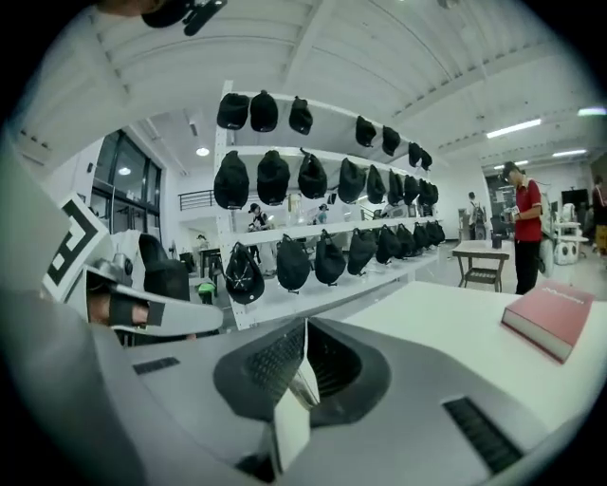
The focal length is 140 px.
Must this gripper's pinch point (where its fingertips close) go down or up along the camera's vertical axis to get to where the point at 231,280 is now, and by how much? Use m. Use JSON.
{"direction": "down", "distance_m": 0.081}

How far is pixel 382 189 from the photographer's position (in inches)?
32.69

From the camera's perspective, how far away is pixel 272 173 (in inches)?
21.48

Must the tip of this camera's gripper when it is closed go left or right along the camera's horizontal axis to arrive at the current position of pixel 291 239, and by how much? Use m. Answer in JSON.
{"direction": "left", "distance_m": 0.063}

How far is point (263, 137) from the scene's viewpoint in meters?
1.00

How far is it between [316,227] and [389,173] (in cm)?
77.4

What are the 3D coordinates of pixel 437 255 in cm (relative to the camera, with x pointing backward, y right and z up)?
(-129.4, 148.7, -11.2)

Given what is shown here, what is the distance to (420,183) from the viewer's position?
1105 mm

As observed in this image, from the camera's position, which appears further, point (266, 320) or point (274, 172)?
point (266, 320)

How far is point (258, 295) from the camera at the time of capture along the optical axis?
590mm

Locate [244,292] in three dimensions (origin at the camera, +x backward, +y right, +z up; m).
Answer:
(-0.555, -0.263, -0.196)

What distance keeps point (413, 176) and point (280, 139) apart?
125.5 cm

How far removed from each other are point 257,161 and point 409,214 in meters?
1.53

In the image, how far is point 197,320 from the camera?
0.10 m

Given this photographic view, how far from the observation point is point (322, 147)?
50.17 inches

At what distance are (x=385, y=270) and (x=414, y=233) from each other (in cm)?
40.4

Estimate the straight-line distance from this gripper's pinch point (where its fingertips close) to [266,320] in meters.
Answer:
0.63

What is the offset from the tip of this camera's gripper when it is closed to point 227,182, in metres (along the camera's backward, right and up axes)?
(-0.365, -0.293, 0.291)

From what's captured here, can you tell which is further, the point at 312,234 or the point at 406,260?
the point at 406,260

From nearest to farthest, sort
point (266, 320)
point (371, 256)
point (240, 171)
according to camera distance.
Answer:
point (240, 171) < point (266, 320) < point (371, 256)

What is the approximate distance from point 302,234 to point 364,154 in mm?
1468

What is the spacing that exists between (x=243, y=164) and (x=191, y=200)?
6.79 m

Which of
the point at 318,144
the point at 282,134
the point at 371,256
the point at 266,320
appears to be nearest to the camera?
the point at 266,320

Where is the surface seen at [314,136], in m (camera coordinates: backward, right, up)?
(-1.079, 0.064, 0.967)

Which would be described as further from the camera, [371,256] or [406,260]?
[406,260]

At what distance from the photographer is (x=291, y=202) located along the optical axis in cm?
67.6

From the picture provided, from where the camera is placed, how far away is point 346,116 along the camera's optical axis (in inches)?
32.84
